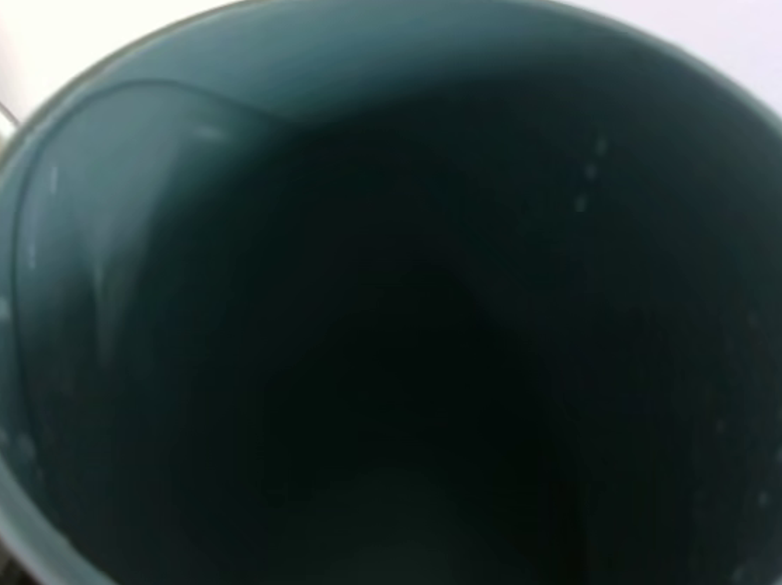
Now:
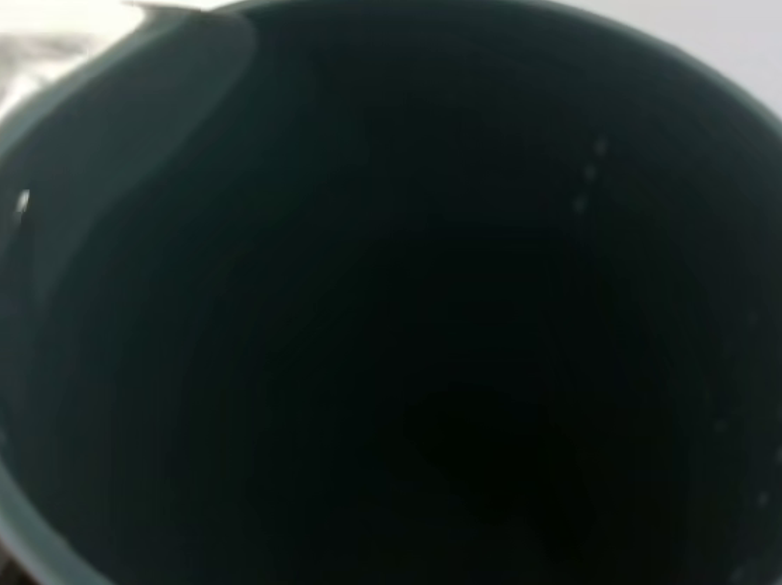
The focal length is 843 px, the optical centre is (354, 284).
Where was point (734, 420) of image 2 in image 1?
on the gripper
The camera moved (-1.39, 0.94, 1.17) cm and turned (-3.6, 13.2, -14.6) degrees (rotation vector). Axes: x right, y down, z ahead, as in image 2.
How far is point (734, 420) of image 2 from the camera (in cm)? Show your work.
In image 1: it moves with the camera, so can't triangulate
Depth by eye ≈ 10.7 cm
